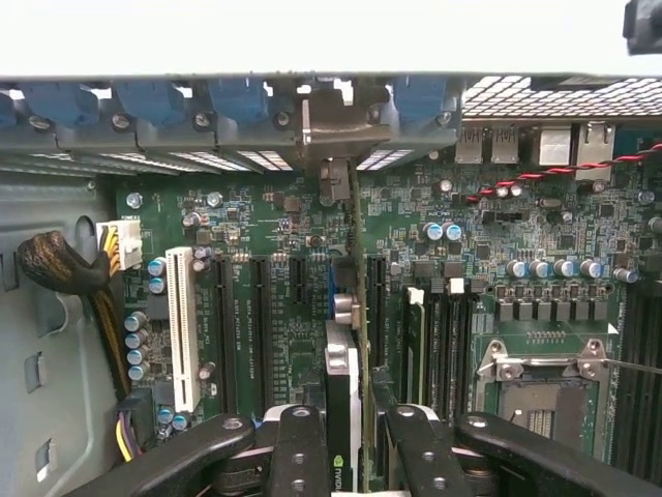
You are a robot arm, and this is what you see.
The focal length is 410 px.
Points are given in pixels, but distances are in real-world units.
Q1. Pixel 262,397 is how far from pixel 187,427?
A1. ~4.6 centimeters

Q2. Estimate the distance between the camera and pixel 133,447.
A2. ~19.1 centimeters

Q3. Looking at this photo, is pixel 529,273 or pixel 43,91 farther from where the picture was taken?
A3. pixel 529,273

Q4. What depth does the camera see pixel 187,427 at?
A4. ~22.7 centimeters

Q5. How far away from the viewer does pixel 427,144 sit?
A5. ~10.8 centimeters

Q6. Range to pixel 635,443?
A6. ~23.3 centimeters

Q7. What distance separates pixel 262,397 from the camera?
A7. ~22.4 centimeters

